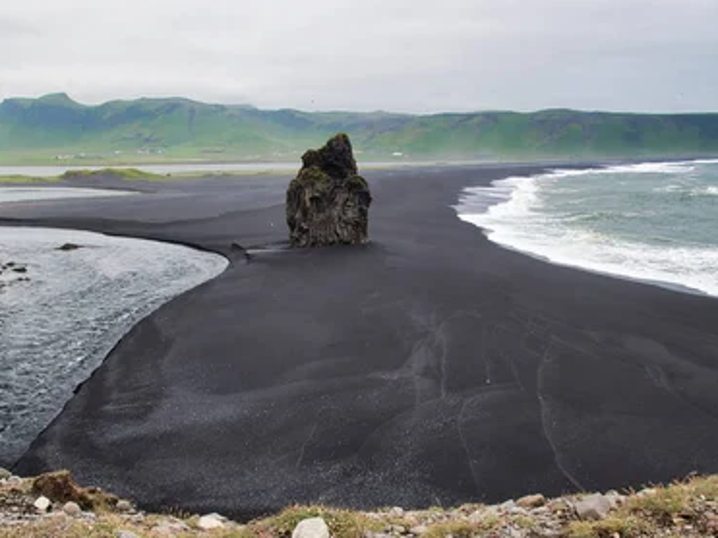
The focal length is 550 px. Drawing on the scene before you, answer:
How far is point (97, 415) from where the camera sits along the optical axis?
13.7 meters

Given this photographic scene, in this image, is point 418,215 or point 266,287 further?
point 418,215

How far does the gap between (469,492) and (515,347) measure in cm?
732

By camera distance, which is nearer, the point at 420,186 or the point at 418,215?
the point at 418,215

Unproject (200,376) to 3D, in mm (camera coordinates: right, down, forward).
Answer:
(-4444, 3035, 15767)

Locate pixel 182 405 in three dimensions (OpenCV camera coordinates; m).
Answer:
(-4.38, 3.42, 14.01)

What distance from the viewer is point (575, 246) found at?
35115 mm

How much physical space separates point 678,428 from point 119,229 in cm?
4479

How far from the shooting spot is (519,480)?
1026cm

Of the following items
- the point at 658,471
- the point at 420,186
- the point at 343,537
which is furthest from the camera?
the point at 420,186

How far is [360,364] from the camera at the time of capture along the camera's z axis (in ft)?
52.1

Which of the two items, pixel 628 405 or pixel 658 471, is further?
pixel 628 405

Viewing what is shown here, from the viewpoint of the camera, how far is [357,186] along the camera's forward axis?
3565cm

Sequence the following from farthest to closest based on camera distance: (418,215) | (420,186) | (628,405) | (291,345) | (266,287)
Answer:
(420,186), (418,215), (266,287), (291,345), (628,405)

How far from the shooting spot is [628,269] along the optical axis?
27842 millimetres

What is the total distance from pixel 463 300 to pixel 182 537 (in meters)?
16.2

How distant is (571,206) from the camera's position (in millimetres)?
59640

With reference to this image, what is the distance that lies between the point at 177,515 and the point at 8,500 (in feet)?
8.43

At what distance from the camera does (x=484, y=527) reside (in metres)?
6.83

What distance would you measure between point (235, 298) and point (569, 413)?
1507cm

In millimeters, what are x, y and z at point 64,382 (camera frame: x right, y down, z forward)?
(-8310, 3216, 16074)

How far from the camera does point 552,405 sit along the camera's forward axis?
1290cm

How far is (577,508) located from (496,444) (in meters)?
4.34
